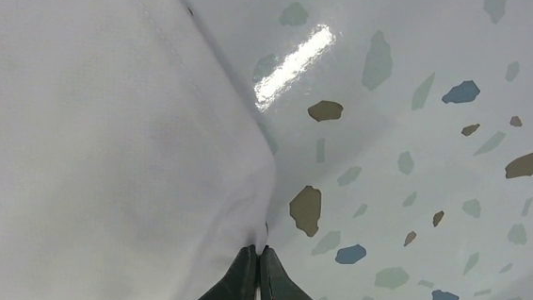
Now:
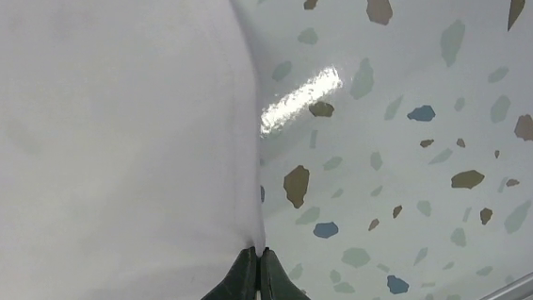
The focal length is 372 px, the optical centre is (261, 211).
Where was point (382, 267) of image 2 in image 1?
[425, 283]
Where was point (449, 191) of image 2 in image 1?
[503, 184]
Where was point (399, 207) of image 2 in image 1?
[440, 212]
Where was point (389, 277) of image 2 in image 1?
[434, 293]
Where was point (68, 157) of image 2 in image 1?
[8, 226]
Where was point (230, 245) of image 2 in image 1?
hidden
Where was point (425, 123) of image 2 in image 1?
[466, 104]
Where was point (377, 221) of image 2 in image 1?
[413, 233]
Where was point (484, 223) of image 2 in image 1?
out of view
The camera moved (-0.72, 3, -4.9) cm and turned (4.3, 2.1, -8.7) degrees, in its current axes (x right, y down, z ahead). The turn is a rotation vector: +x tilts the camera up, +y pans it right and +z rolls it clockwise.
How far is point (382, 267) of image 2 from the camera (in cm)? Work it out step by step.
In image 1: (425, 283)
Lens distortion: small
Corrected for the turn = (425, 283) rotated by (-4.3, -2.1, 8.7) degrees = (397, 334)
Disparity in y = 334 - 267 = 67 px
Pixels from centre = 334 - 211 = 123 px
Depth = (focal length * move down - pixels from centre * move ahead) / disparity = (372 * 3 - 123 * (-4.9)) / 67 = (1116 - (-602.7)) / 67 = 1718.7 / 67 = 25.7 cm
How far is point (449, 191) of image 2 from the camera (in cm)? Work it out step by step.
In image 1: (503, 184)
Lens distortion: small
Corrected for the turn = (503, 184) rotated by (-4.3, -2.1, 8.7) degrees = (483, 247)
Disparity in y = 247 - 191 = 56 px
Pixels from centre = 247 - 211 = 36 px
Depth = (focal length * move down - pixels from centre * move ahead) / disparity = (372 * 3 - 36 * (-4.9)) / 56 = (1116 - (-176.4)) / 56 = 1292.4 / 56 = 23.1 cm
